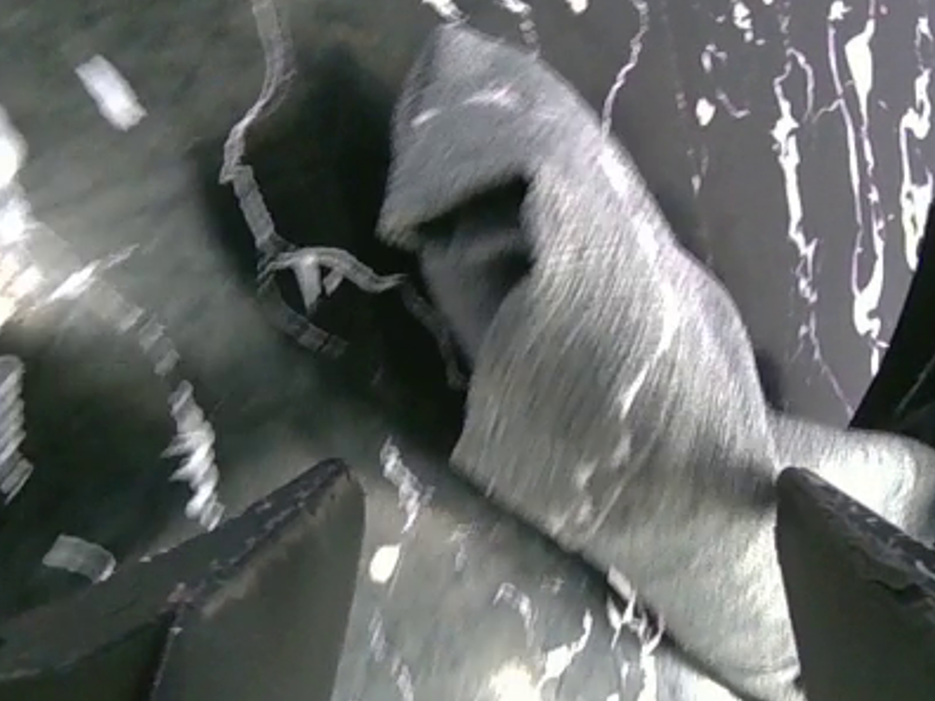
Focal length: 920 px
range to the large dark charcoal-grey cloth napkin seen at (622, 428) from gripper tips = 2 cm
